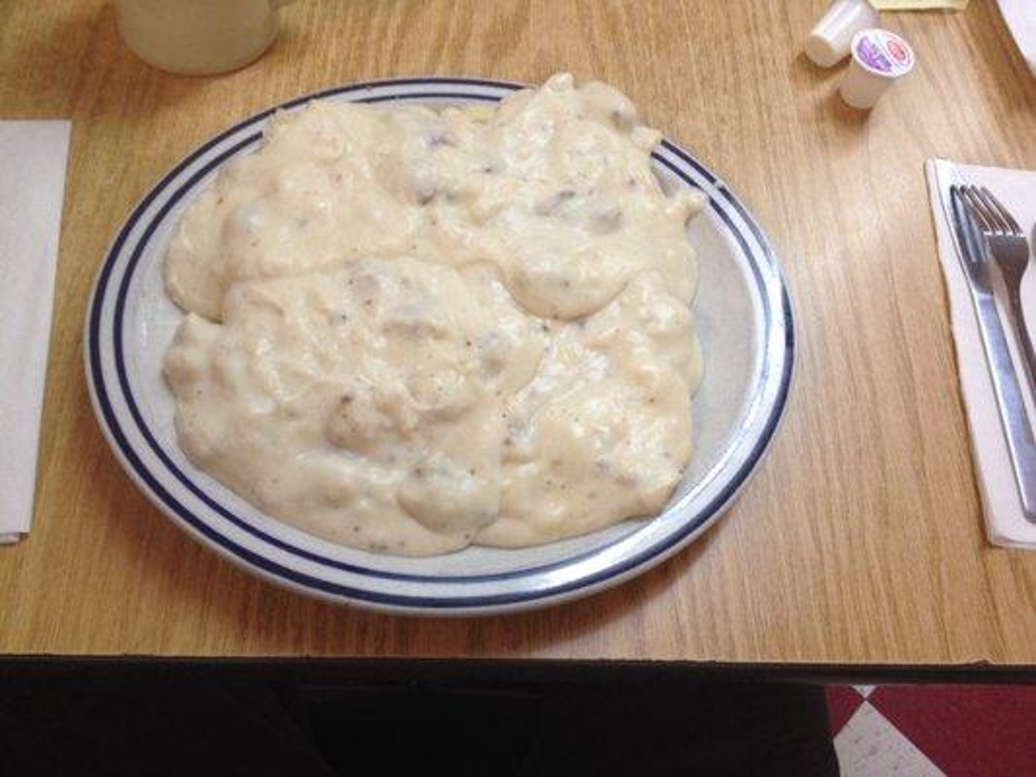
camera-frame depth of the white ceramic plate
approximately 0.595 m
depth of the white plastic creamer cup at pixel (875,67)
approximately 0.803 m
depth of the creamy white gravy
approximately 0.620 m
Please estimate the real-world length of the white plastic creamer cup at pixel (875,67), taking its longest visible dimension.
approximately 0.045 m
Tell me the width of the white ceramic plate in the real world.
approximately 0.286 m
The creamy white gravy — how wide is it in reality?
approximately 0.217 m
